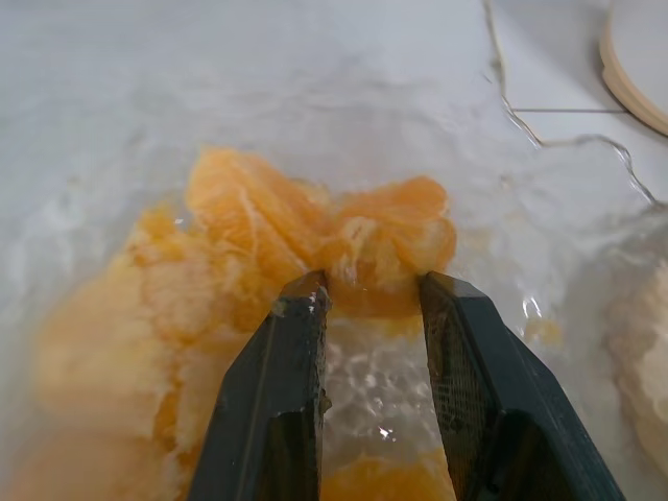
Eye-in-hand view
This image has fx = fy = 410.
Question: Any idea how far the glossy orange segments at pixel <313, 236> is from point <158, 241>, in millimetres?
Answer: Around 42 mm.

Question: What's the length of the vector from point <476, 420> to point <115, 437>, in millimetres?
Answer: Around 72 mm.

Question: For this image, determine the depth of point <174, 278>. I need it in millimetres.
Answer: Around 102 mm.

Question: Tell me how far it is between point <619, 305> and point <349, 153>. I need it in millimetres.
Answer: Around 113 mm.

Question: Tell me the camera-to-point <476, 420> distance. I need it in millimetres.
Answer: Around 64 mm.

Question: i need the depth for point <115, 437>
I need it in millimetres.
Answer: Around 85 mm.

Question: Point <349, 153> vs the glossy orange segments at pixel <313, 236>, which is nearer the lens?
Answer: The glossy orange segments at pixel <313, 236>.

